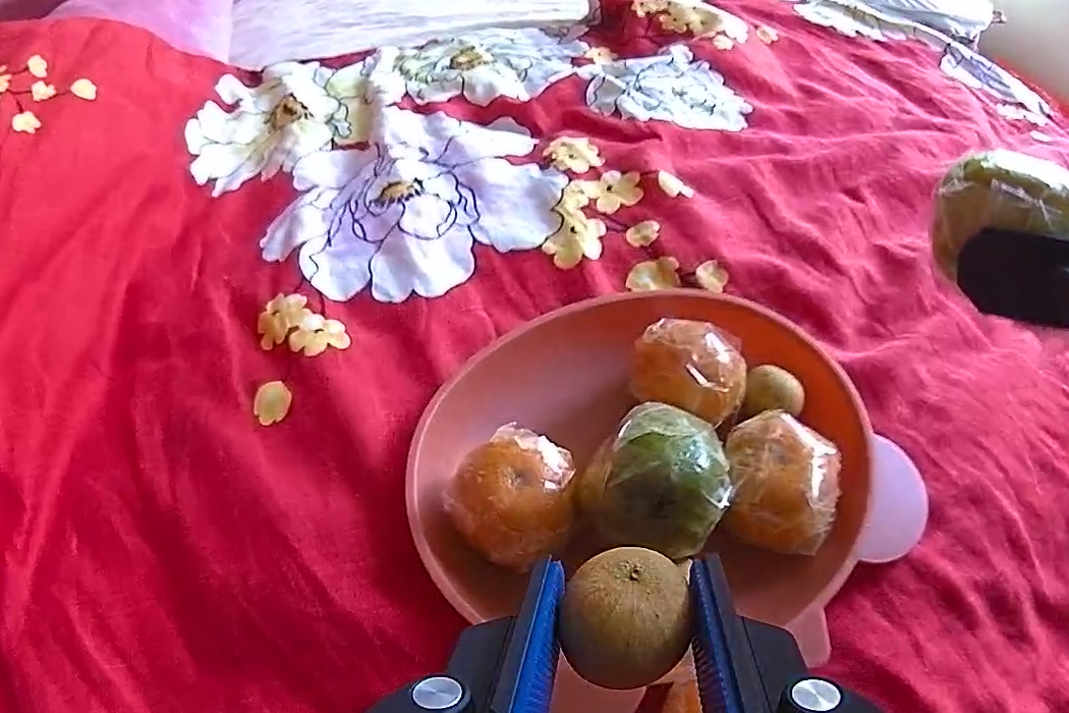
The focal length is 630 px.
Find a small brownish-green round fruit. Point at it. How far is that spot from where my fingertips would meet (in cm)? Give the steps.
Where the fingertips would meet: at (621, 591), depth ≈ 13.1 cm
Small brownish-green round fruit: at (625, 615), depth ≈ 10.4 cm
Forward = object depth - fingertip depth = 10.4 - 13.1 = -2.7 cm
Right of the fingertips ≈ 0.1 cm
Down from the fingertips ≈ -0.3 cm
Distance = sqrt(forward^2 + right^2 + down^2) = sqrt((-2.7)^2 + 0.1^2 + (-0.3)^2) = 2.7 cm
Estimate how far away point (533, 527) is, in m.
0.172
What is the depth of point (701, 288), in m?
0.255
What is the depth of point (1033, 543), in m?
0.196
